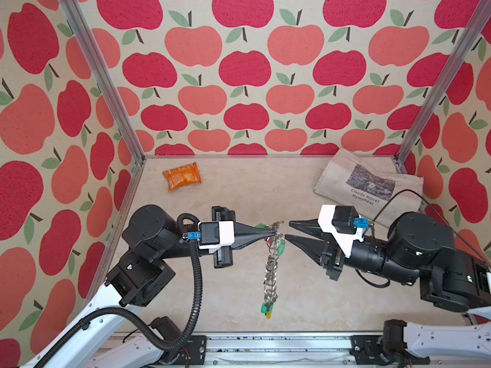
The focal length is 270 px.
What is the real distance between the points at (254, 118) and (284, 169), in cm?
25.5
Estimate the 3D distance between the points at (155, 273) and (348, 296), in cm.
64.0
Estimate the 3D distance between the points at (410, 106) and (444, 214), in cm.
43.6
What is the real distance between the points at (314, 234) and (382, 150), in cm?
92.8
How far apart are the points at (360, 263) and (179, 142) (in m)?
0.998
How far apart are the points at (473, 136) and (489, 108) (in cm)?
8.7
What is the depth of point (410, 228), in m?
0.358
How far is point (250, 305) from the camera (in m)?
0.830
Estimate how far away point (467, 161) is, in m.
0.872
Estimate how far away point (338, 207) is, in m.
0.378
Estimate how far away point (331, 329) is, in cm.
78.9
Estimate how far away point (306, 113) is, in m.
1.120
